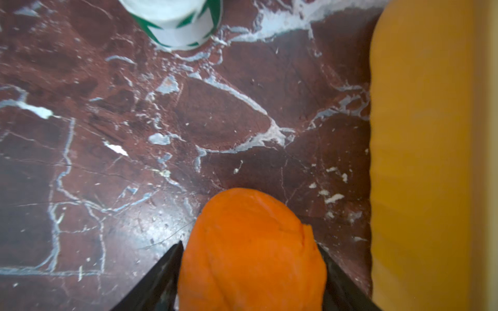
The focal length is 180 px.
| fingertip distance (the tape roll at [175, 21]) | 11.6 centimetres |
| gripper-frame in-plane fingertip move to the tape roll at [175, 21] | left: 3.5 centimetres, then up: 10.3 centimetres |
